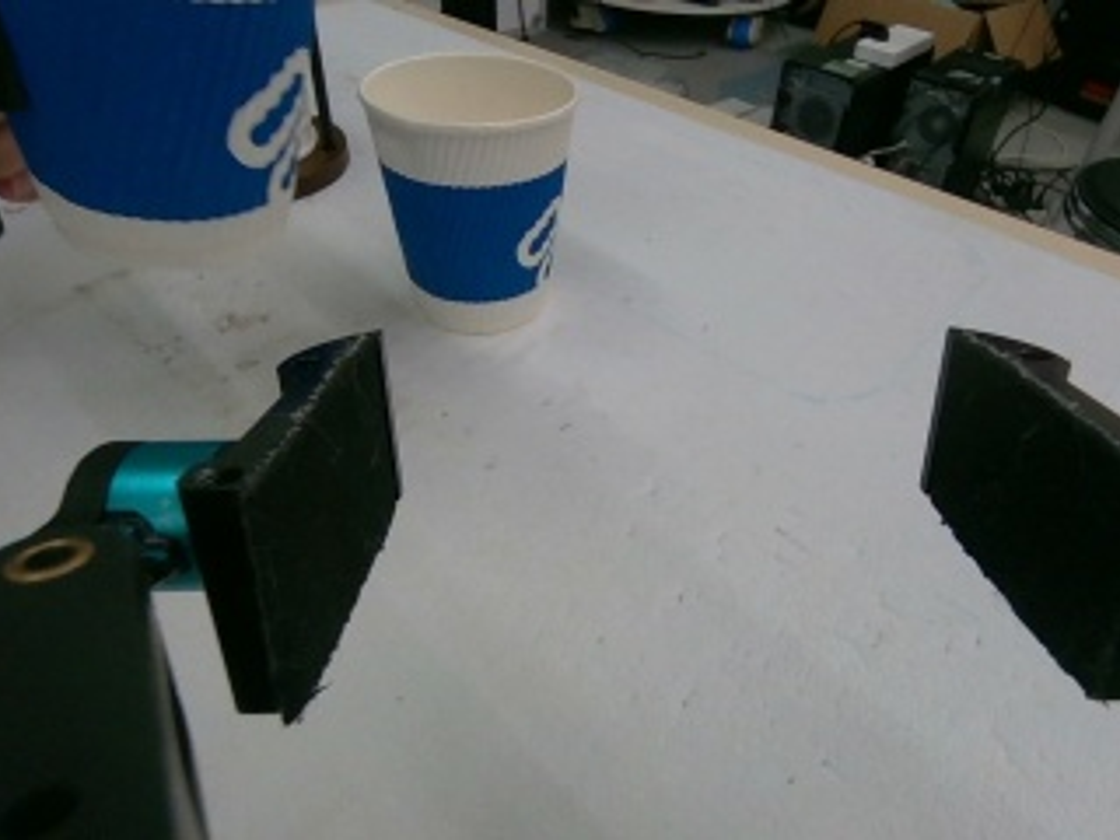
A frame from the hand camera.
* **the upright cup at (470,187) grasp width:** 0.06m.
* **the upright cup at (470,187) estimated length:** 0.11m.
